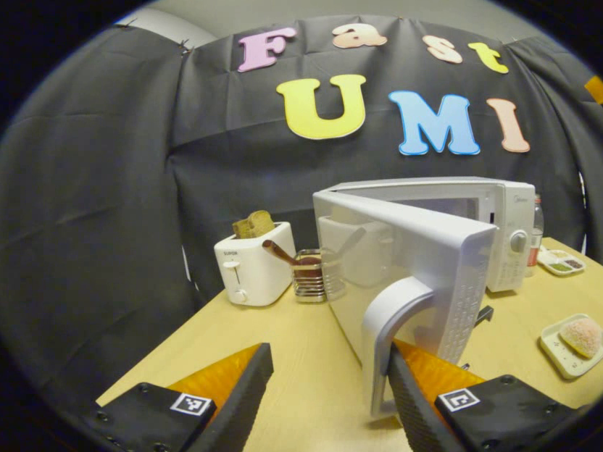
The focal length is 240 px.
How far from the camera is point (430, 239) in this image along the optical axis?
0.108 metres

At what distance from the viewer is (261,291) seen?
507mm

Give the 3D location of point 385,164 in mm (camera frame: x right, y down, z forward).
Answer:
(306, -262, 789)

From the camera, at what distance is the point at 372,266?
19.0cm

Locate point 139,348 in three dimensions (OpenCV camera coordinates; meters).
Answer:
(-0.601, 0.477, 0.564)

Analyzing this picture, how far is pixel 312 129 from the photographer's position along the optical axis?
794 millimetres

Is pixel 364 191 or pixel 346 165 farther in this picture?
pixel 346 165

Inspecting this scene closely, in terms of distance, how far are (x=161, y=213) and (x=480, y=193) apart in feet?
3.180

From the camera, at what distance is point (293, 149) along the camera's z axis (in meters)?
0.805

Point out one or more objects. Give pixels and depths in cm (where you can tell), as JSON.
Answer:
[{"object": "glass holder", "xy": [309, 274]}, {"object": "bottle", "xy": [537, 229]}, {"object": "pink round cake", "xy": [582, 335]}, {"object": "white toaster", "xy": [254, 266], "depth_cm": 48.7}, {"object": "small tray", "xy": [559, 261]}, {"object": "white microwave", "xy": [497, 219], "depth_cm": 32.9}]

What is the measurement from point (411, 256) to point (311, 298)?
0.422 metres

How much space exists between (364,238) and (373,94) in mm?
852

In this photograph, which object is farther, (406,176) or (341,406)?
(406,176)

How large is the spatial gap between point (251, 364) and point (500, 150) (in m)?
1.155

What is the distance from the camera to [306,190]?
0.819 metres

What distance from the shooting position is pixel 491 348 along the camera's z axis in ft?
0.742

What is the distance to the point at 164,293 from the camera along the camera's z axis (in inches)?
29.02

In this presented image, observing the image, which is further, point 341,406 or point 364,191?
point 364,191
